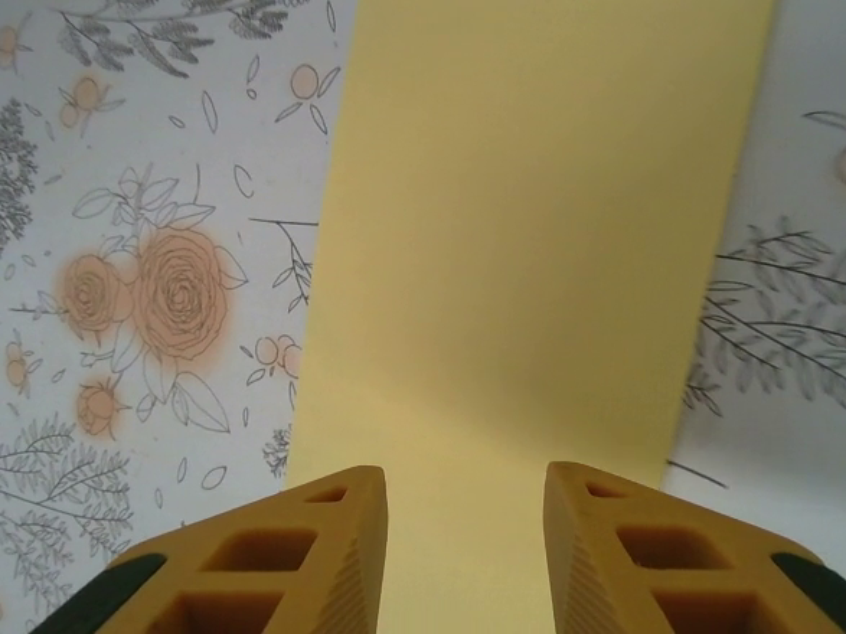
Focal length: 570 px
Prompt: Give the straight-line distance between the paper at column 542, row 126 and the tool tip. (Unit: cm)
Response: 8.2

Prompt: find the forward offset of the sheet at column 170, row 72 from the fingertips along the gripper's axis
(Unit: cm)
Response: 11.7

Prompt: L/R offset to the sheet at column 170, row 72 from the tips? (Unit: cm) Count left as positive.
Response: 9.1

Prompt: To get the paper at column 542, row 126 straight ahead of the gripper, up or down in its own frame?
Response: up

